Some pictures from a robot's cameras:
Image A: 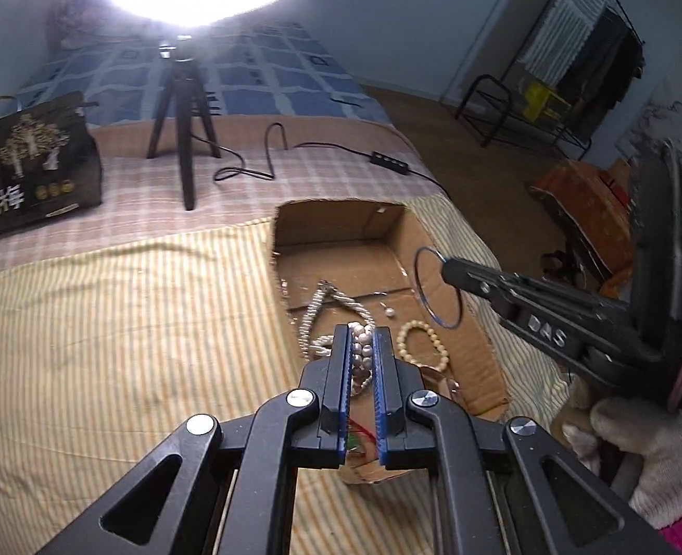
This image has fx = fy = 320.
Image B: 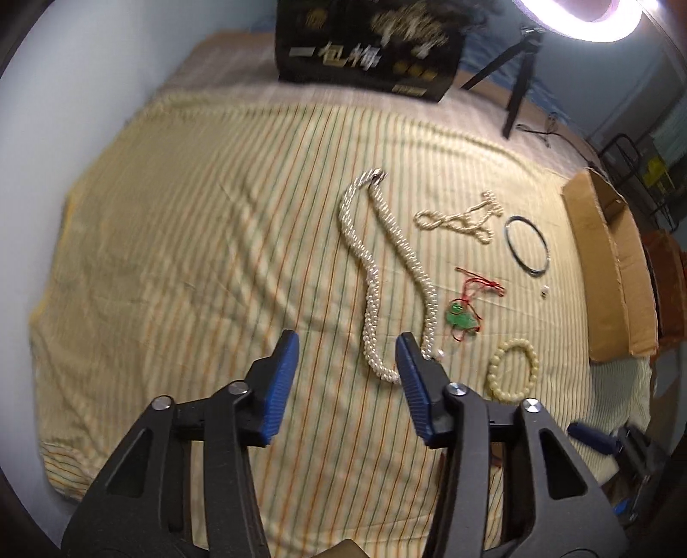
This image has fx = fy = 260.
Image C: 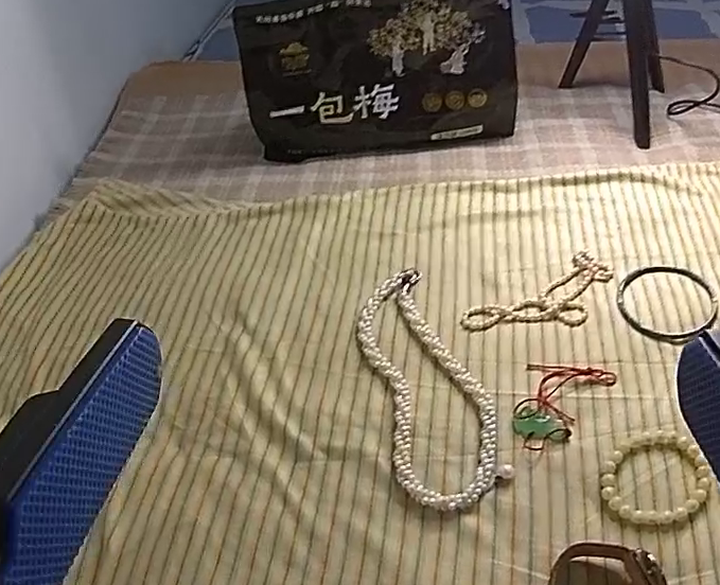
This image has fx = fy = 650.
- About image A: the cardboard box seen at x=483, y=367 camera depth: 29 cm
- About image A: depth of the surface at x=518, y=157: 181 cm
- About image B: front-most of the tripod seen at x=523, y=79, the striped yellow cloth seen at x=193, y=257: The striped yellow cloth
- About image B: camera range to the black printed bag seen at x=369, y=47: 24 cm
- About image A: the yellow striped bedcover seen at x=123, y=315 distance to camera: 26 cm
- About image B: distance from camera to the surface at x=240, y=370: 16 cm
